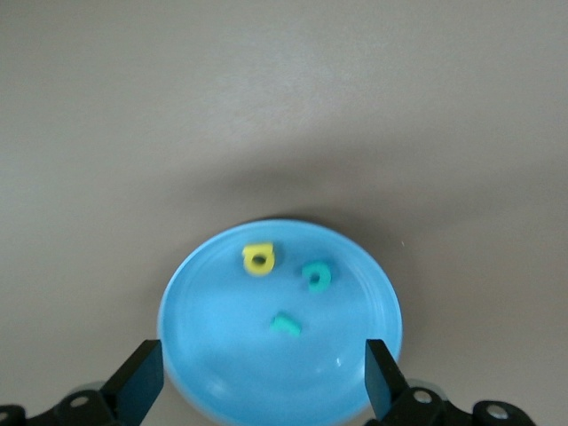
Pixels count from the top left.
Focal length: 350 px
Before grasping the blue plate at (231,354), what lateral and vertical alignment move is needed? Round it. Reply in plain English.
Approximately 4 centimeters to the left and 7 centimeters down.
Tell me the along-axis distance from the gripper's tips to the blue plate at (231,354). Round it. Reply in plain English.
13 centimeters.
